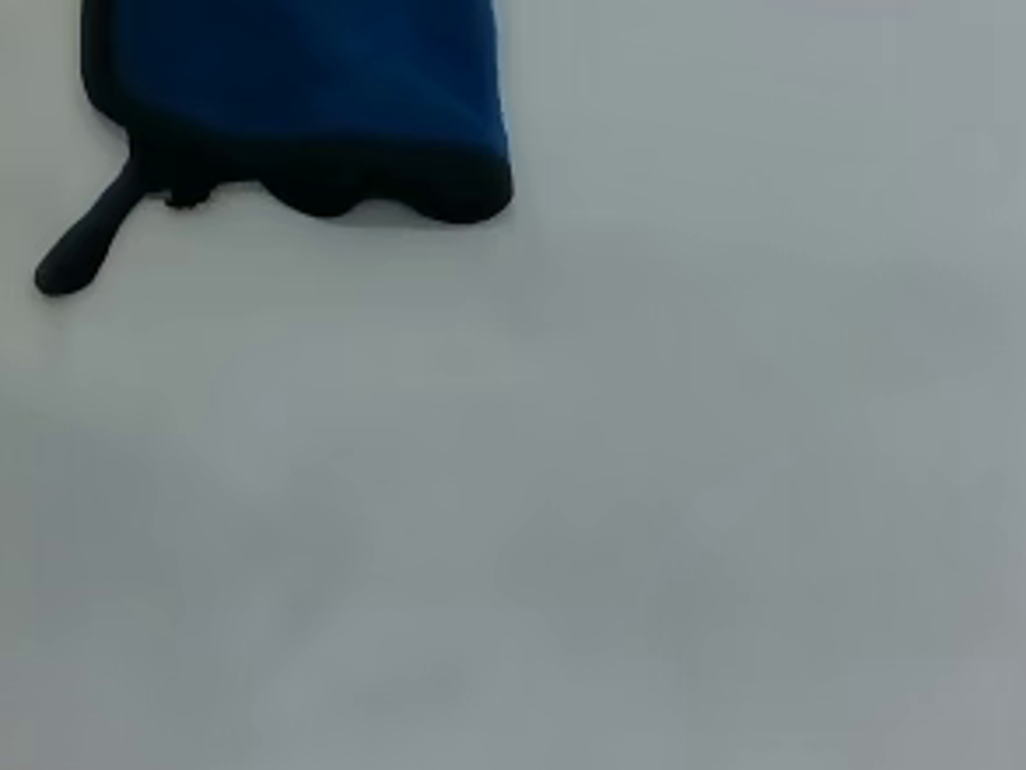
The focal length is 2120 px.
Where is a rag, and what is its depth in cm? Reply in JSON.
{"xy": [302, 29], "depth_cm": 57.2}
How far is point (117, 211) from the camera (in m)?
0.55
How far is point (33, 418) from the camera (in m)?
0.53
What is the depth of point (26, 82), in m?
0.57
